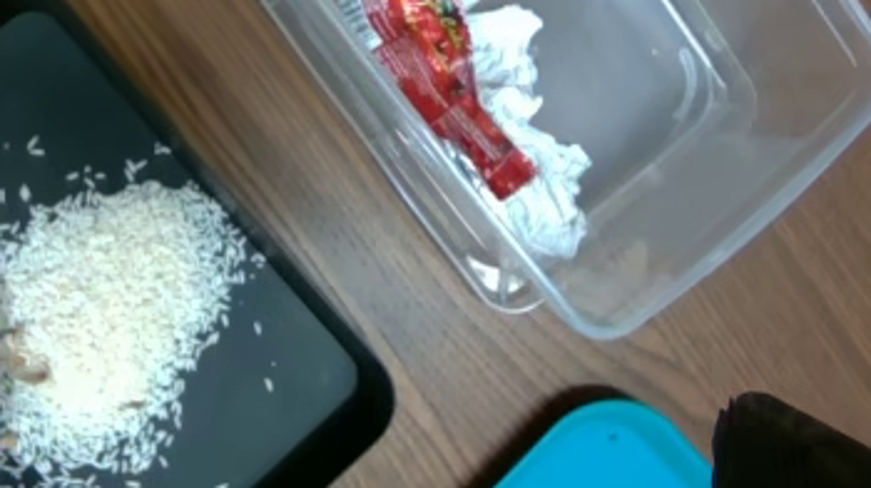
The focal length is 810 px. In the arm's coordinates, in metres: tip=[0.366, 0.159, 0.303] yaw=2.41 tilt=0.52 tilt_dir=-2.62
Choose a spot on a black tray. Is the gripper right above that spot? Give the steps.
Black tray: at (3, 75)
Where the gripper would land: (221, 232)
Error right in the image ≈ -0.104 m
Error up in the image ≈ 0.074 m
Image right, in the arm's axes = (cos(yaw), sin(yaw)) = (cos(2.41), sin(2.41)) = (-0.744, 0.668)
Image up, in the arm's axes = (-sin(yaw), cos(yaw)) = (-0.668, -0.744)
Move = error right × image right + error up × image up = -0.104 × (-0.744, 0.668) + 0.074 × (-0.668, -0.744) = (0.028, -0.125) m
Target = tip + move = (0.366, 0.159) + (0.028, -0.125) = (0.394, 0.034) m
Length of the move = √(0.028² + (-0.125)²) = 0.128 m
Lined up (within 0.02 m)? 0.128 ≥ 0.02, so no
